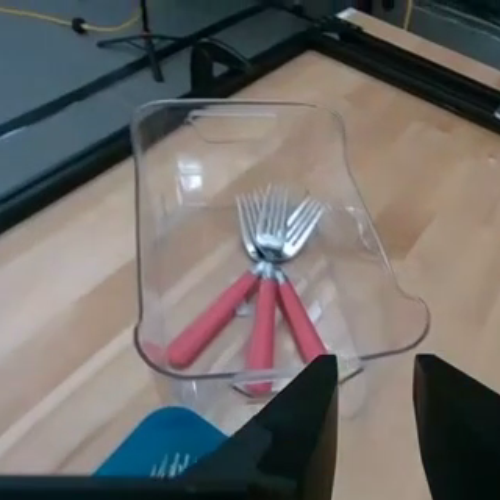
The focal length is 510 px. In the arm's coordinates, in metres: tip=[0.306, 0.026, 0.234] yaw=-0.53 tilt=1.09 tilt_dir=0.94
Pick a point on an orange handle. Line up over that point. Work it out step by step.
Orange handle: at (185, 349)
Going straight down, the gripper lands: below the image
Error right in the image: about -0.072 m
Error up in the image: about 0.155 m
Image right, in the arm's axes = (cos(yaw), sin(yaw)) = (cos(-0.53), sin(-0.53)) = (0.863, -0.506)
Image up, in the arm's axes = (-sin(yaw), cos(yaw)) = (0.506, 0.863)
Move = error right * image right + error up * image up = -0.072 * (0.863, -0.506) + 0.155 * (0.506, 0.863) = (0.016, 0.170) m
Target = tip + move = (0.306, 0.026) + (0.016, 0.170) = (0.322, 0.196) m
Length of the move = sqrt(0.016^2 + 0.170^2) = 0.171 m
Lined up already (within 0.02 m)? 0.171 >= 0.02, so no
